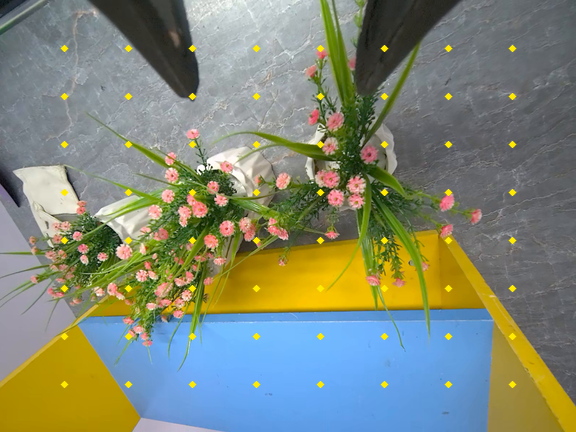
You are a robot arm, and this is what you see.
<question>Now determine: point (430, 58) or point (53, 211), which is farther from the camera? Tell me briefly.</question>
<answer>Point (53, 211), I'd say.</answer>
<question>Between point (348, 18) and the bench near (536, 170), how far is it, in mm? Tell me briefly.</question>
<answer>250 mm or so.</answer>
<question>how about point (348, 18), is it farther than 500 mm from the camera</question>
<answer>No</answer>
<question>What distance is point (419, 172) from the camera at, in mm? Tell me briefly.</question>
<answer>Its depth is about 295 mm.</answer>
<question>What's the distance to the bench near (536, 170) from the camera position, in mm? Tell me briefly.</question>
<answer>269 mm from the camera.</answer>
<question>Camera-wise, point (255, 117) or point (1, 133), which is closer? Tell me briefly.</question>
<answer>Should be point (255, 117).</answer>
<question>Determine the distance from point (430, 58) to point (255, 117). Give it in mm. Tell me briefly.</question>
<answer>They're about 199 mm apart.</answer>
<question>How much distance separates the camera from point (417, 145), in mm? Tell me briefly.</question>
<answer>Maybe 285 mm.</answer>
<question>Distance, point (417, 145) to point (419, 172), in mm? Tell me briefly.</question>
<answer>30 mm or so.</answer>
